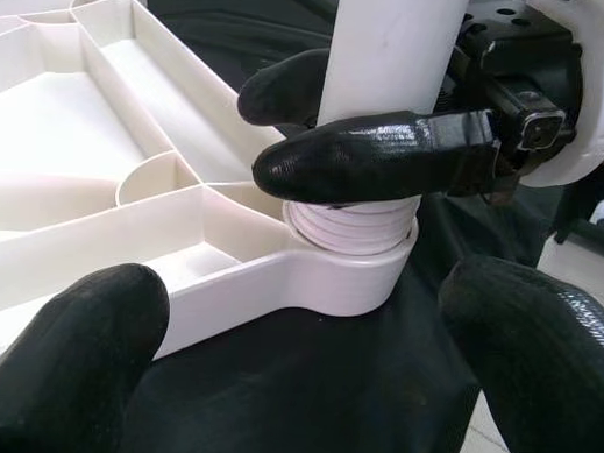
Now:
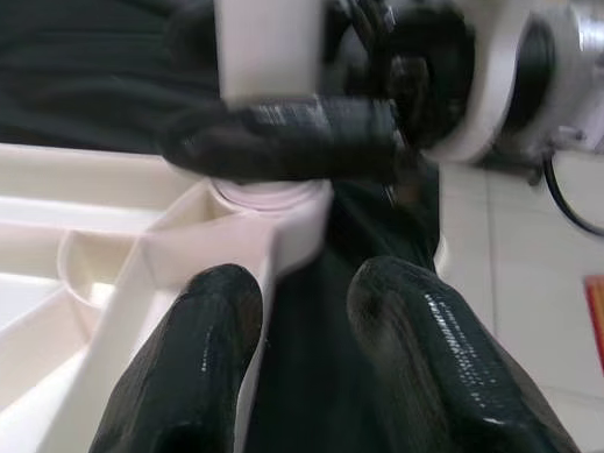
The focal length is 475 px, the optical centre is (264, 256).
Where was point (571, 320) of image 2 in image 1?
out of view
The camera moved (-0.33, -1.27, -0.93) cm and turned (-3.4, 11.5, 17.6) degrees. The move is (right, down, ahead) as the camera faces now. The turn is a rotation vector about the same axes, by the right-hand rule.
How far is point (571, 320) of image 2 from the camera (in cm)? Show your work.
Match in image 1: out of view, so can't triangulate
Depth ≈ 90.3 cm
